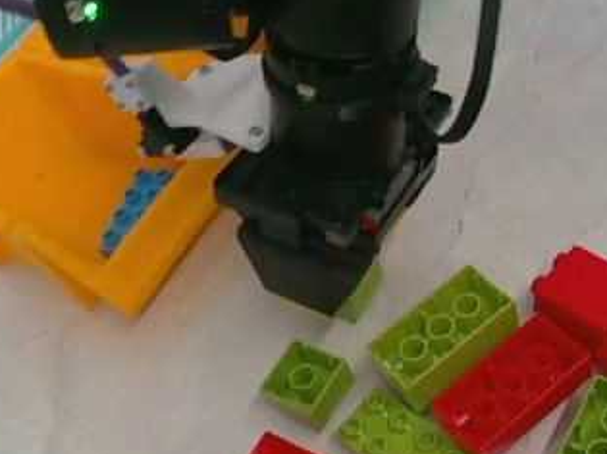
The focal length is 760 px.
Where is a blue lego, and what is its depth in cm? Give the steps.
Pixel: (131, 212)
Opposite edges: (100, 243), (160, 168)
Size in pixels = √((160 - 100)² + (243 - 168)²) = 96 px
Real size ≈ 5.9 cm
Distance from the camera = focal length × real size / size in pixels = 760 × 5.9 / 96 = 46.7 cm
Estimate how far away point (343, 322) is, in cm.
39.8
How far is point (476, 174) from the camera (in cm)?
43.0
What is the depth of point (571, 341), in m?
0.32
